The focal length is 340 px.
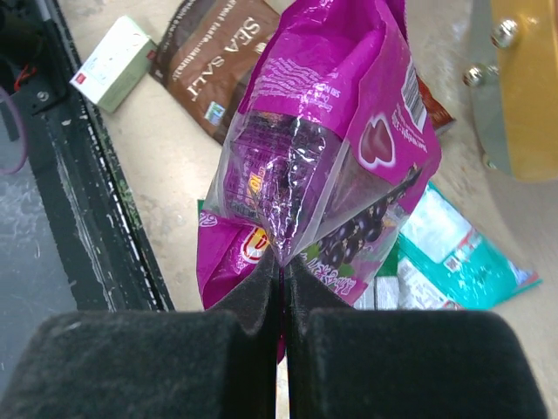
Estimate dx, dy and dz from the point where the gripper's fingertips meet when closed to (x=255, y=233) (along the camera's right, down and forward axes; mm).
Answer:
(-12, -7, 3)

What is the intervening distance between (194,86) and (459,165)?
0.33 metres

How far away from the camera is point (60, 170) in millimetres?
487

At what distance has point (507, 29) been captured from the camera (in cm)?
25.3

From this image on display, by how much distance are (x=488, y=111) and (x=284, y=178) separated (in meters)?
0.29

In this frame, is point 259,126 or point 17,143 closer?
point 259,126

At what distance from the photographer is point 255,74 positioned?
0.14 metres

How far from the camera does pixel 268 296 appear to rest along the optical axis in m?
0.09

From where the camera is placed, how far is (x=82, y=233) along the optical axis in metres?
0.47

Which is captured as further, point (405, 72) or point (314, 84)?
point (405, 72)

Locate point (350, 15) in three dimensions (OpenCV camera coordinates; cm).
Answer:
(2.7, -8.2, 14.1)

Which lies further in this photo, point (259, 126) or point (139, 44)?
point (139, 44)

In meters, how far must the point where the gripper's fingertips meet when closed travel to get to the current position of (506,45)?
0.25

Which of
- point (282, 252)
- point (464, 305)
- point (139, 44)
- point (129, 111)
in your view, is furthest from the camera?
point (129, 111)

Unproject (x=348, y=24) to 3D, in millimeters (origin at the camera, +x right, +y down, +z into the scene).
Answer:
(26, -79, 141)

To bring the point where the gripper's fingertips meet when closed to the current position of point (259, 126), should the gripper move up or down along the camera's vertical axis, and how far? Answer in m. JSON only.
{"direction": "up", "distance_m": 0.051}

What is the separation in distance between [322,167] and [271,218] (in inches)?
1.03

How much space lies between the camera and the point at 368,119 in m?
0.13

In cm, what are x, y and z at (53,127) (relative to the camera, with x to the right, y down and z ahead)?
(-33.8, -12.7, 49.5)

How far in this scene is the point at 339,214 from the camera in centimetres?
13.8

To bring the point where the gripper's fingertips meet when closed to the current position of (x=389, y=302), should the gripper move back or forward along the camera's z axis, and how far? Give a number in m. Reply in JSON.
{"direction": "forward", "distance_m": 0.190}

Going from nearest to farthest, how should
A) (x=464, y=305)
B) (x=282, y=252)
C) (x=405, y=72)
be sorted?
(x=282, y=252)
(x=405, y=72)
(x=464, y=305)

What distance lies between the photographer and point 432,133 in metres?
0.17

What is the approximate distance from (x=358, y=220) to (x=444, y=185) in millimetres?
277

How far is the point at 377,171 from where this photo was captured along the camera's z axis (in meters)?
0.14

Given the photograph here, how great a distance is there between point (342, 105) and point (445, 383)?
10.6 centimetres

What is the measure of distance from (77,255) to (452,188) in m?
0.49
